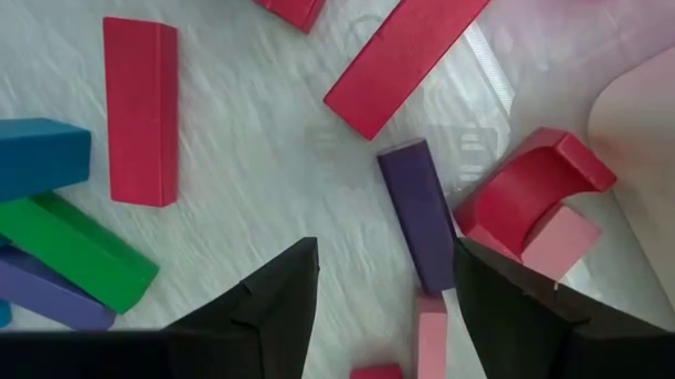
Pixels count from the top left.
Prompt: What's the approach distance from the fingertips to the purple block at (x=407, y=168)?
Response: 6.6cm

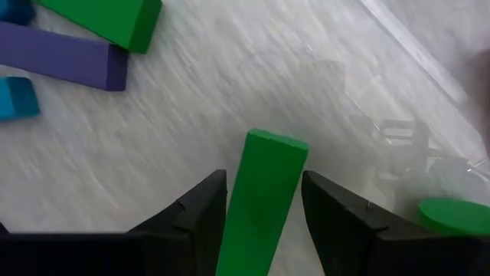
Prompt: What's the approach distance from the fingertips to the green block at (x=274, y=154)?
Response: 0.9cm

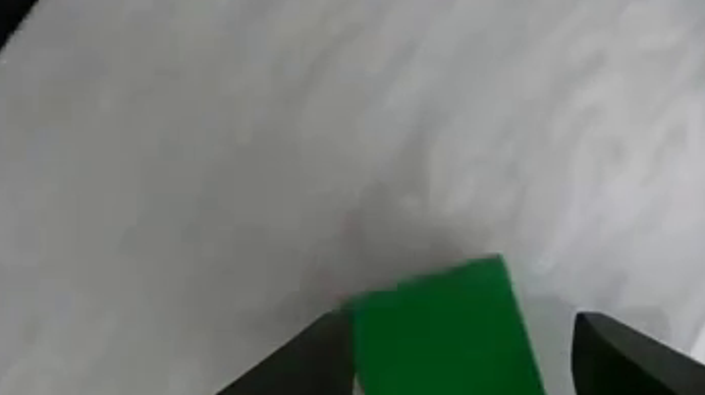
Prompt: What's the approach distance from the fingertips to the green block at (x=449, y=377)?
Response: 0.8cm

